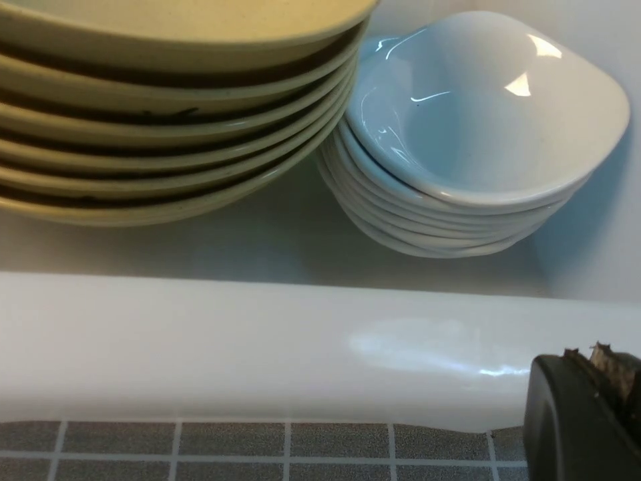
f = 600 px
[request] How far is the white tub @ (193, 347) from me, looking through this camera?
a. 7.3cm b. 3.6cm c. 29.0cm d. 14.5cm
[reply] d
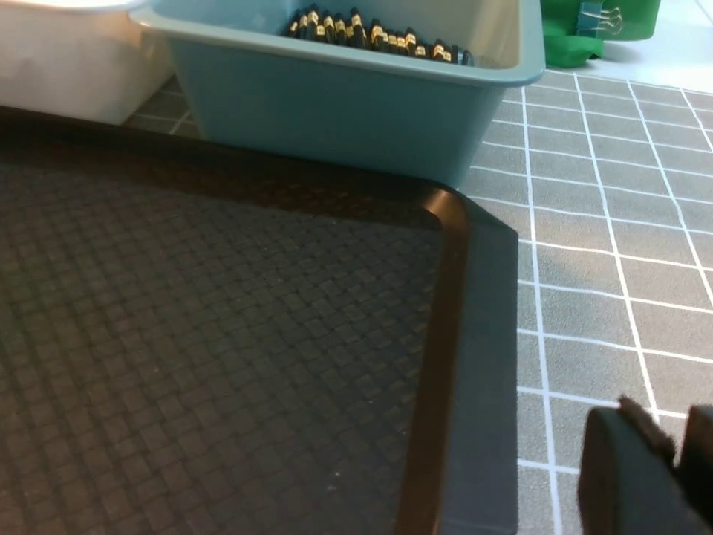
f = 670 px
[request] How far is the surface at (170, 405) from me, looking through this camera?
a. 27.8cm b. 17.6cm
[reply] a
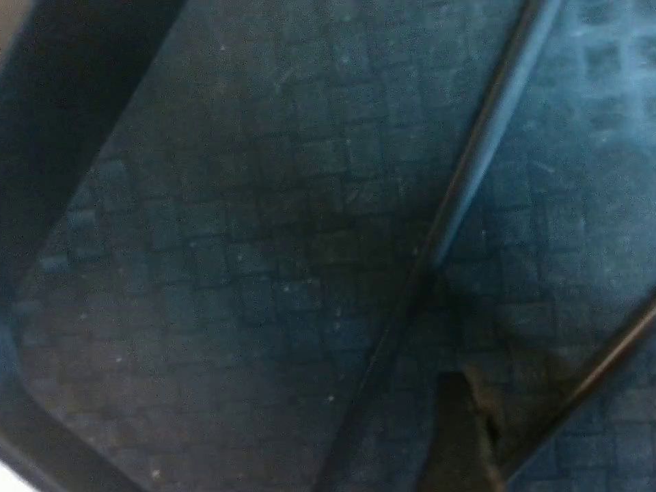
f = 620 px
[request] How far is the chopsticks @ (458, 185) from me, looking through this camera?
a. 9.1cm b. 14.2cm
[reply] b
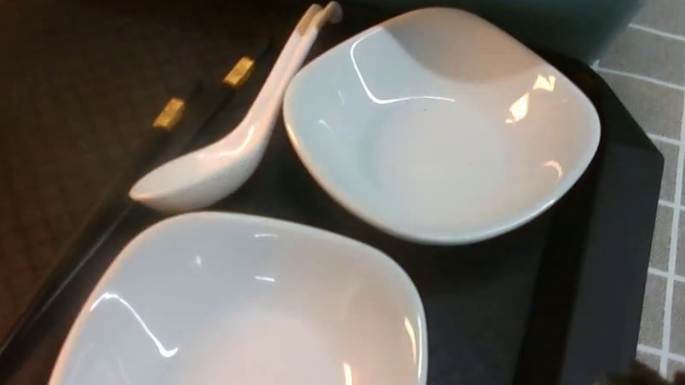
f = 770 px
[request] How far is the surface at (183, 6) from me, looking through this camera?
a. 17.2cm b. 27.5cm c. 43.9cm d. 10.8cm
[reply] c
